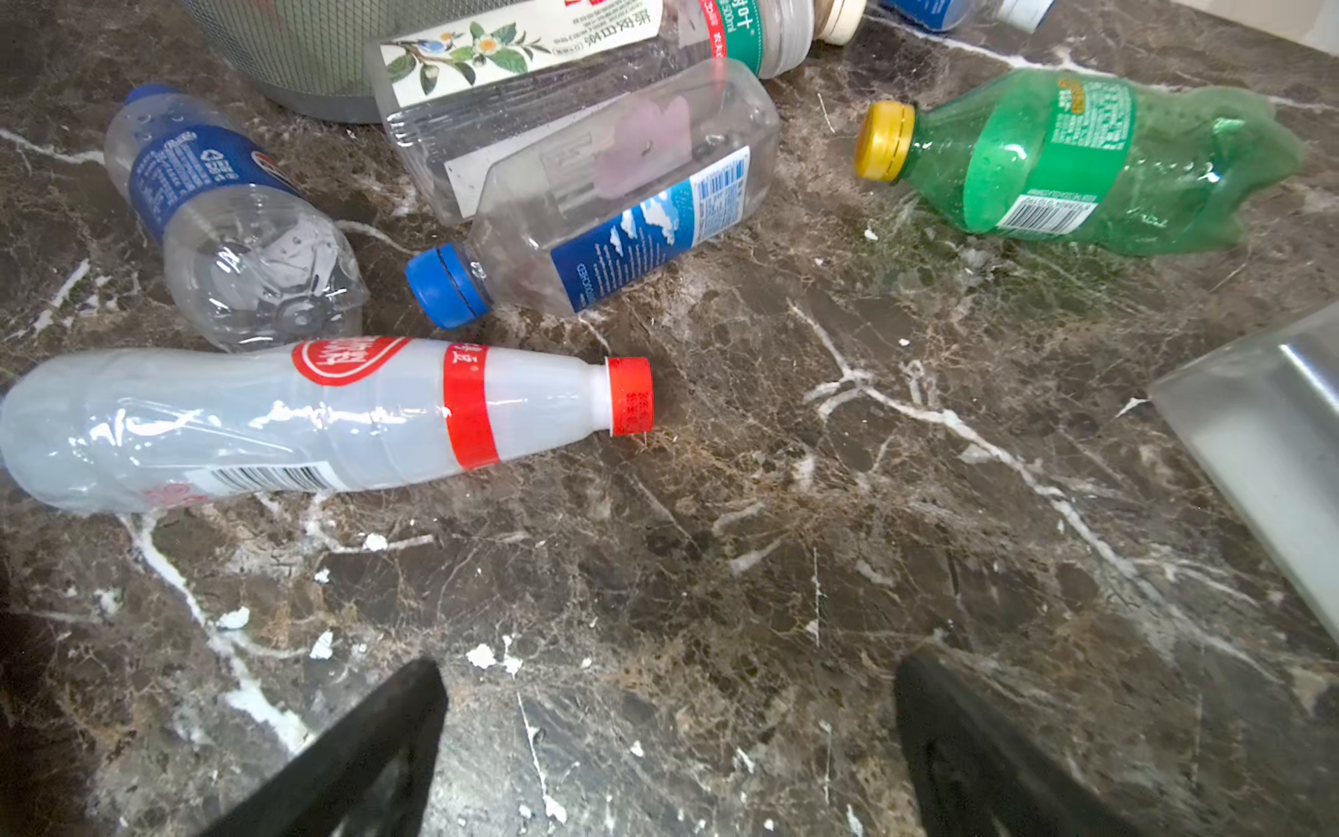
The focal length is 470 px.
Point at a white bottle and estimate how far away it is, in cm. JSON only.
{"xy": [127, 428], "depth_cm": 14.6}
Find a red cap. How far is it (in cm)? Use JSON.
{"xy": [630, 370], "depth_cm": 18.5}
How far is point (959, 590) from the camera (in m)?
0.187
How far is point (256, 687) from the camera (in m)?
0.179
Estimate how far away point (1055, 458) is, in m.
0.203
